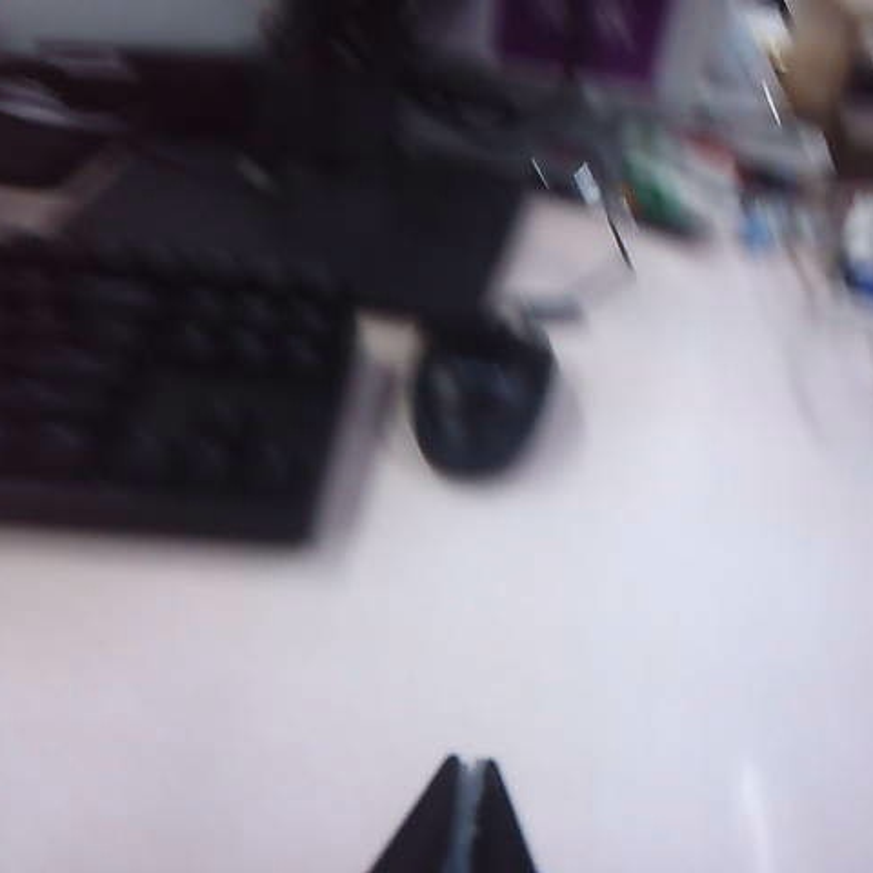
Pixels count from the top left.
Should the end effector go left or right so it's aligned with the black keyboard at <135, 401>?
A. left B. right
A.
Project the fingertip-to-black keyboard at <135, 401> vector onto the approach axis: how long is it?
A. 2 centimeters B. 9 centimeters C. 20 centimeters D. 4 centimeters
C.
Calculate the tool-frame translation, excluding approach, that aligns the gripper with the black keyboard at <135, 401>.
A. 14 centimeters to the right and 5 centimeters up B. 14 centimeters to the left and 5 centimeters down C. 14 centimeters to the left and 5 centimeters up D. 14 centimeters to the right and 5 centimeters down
B.
